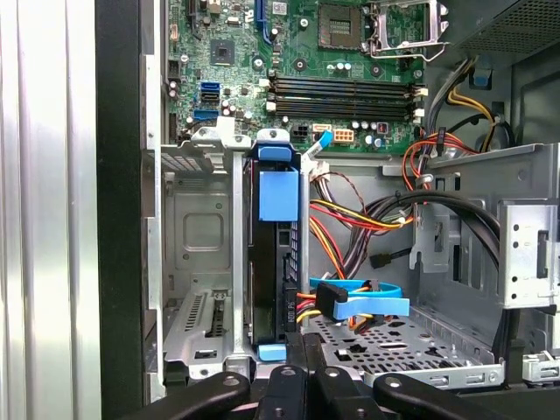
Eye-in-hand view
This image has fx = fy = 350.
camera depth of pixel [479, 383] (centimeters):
19.2
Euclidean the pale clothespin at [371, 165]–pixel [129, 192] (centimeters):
not found
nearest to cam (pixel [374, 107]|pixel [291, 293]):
pixel [291, 293]
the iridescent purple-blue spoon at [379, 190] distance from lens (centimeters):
not in view
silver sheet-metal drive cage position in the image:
[197, 228]
